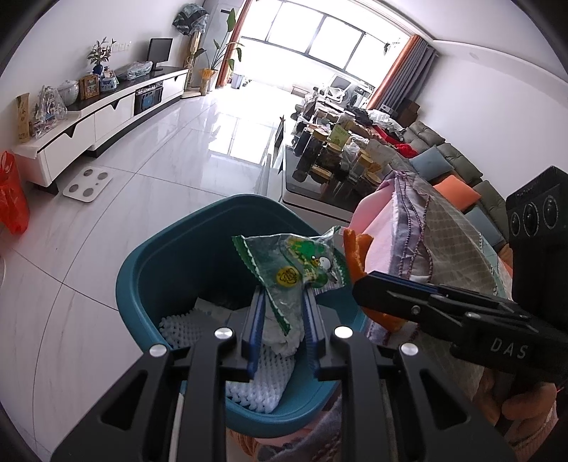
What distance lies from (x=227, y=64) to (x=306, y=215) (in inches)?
118.11

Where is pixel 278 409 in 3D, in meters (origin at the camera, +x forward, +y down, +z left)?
(0.129, 0.132, 0.005)

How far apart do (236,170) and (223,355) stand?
147.5 centimetres

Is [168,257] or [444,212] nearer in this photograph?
[168,257]

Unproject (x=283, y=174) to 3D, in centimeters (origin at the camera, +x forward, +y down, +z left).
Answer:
(87.5, -25.5, 0.7)

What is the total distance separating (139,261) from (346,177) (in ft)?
3.161

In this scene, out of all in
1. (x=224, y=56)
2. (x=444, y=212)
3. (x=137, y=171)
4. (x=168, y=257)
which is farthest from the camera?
(x=224, y=56)

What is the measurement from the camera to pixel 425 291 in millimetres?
95

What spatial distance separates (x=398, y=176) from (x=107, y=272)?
997 mm

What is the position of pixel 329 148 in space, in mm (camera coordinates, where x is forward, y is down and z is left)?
(934, -402, -207)

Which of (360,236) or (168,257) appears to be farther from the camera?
(168,257)

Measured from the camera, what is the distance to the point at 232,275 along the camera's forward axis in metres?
0.282

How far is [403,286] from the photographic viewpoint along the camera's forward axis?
4.07 inches

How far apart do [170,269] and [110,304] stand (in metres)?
0.698

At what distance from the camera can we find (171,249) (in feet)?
0.581

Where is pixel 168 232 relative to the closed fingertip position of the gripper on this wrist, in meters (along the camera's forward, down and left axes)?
(0.037, -0.038, 0.098)

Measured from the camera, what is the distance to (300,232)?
0.243 m

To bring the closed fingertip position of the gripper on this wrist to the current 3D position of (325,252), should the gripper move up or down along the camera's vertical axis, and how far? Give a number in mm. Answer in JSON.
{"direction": "up", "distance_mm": 25}

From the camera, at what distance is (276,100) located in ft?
10.210

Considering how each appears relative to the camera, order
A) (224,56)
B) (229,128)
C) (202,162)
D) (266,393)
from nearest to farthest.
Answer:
(266,393) → (202,162) → (229,128) → (224,56)

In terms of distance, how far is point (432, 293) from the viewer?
94 mm

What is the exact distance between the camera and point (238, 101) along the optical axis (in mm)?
2484

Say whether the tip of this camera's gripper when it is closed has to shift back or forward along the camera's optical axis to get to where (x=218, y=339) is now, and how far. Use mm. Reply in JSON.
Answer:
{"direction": "back", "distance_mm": 58}

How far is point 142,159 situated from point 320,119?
1281 millimetres

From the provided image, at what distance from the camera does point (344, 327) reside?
0.080 m

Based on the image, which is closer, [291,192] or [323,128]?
[291,192]

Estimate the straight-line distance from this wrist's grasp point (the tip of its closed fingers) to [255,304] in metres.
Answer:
0.035
